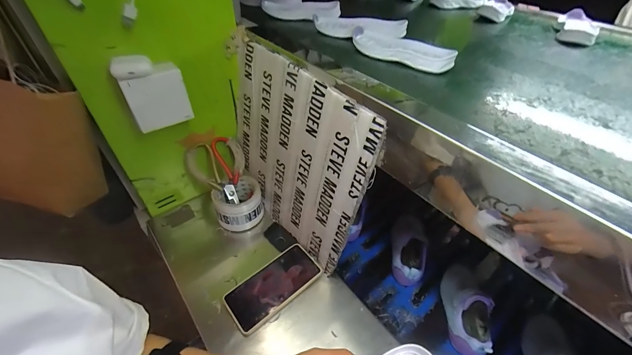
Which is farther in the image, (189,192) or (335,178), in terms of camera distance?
(189,192)

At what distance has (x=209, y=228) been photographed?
76.7 cm

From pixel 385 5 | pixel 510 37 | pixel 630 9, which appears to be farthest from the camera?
pixel 630 9

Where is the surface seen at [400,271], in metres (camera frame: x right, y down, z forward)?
(0.165, 0.184, 0.544)

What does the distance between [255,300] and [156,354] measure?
0.557 ft

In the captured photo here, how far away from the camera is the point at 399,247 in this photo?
56.5 centimetres

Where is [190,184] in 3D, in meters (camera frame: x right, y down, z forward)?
(-0.285, 0.015, 0.633)

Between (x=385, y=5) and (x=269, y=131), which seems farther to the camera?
(x=385, y=5)

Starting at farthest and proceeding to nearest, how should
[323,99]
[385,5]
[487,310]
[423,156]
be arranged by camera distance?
[385,5] → [487,310] → [323,99] → [423,156]

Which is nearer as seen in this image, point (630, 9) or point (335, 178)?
point (335, 178)

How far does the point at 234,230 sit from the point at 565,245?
57.1 cm

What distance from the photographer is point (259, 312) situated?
459 mm

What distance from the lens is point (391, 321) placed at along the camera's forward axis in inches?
20.04

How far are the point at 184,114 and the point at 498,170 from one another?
64.9 cm

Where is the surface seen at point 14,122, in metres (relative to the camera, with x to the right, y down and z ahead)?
(-0.426, -0.078, 0.394)

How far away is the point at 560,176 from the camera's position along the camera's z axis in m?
0.239

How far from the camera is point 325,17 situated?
57.4 centimetres

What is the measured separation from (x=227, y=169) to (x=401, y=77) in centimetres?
39.1

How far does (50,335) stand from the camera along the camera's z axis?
0.210 metres

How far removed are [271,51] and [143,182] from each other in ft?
1.174

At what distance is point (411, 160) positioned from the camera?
326 mm

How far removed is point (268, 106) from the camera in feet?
1.636

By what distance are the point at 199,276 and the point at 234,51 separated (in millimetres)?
594
